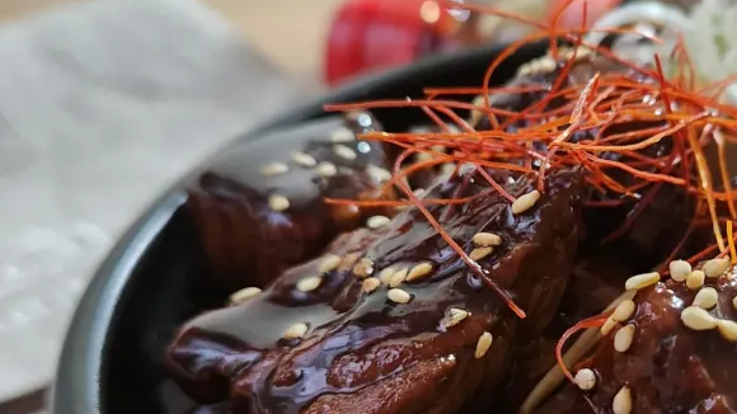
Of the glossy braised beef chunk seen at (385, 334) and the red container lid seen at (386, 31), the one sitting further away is the red container lid.
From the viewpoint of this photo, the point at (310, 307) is 26 cm away.
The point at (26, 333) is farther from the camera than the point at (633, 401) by 10 cm.
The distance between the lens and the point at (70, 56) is 43 cm.
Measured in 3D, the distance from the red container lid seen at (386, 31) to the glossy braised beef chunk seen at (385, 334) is 19 cm.
